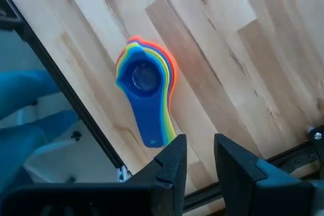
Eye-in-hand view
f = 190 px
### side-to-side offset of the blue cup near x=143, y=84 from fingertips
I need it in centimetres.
left by 6

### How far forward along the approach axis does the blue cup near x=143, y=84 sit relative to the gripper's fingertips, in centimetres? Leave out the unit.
15

